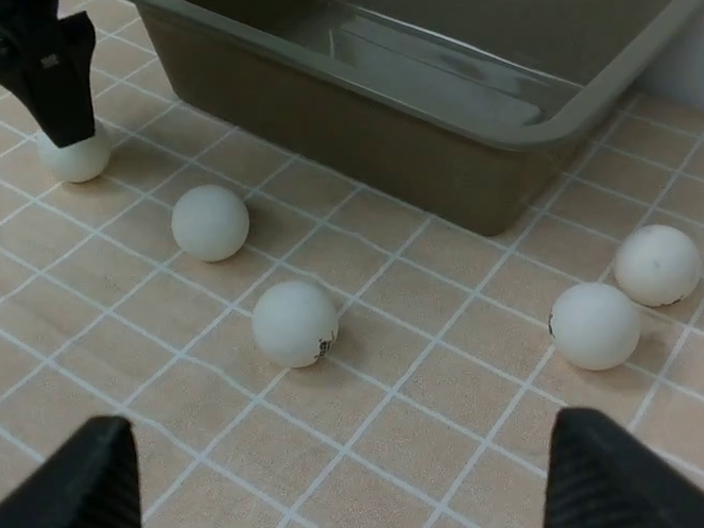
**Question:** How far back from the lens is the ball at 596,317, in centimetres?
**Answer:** I'd say 42.7 centimetres.

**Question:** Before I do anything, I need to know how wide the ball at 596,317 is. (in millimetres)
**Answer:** Approximately 39 millimetres.

